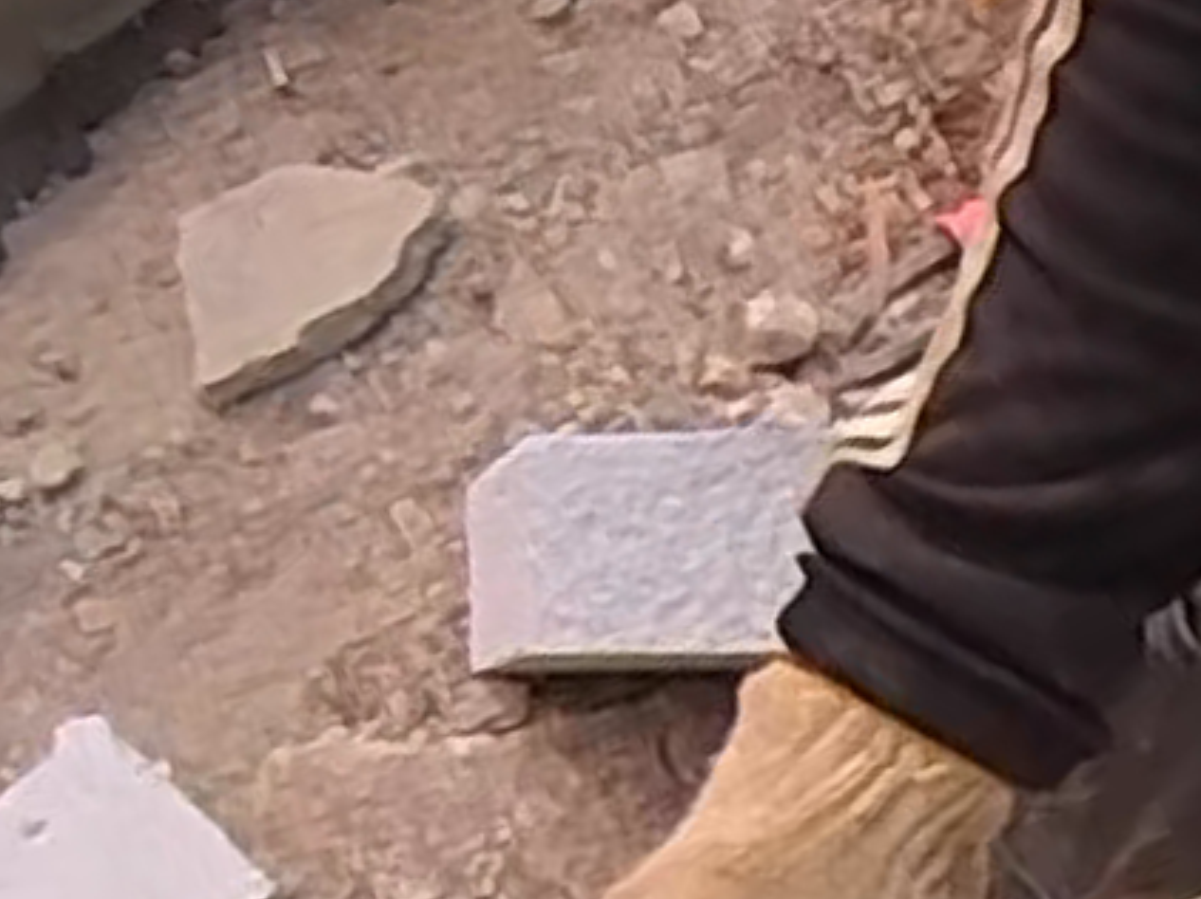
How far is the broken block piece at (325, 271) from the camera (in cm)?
117.3
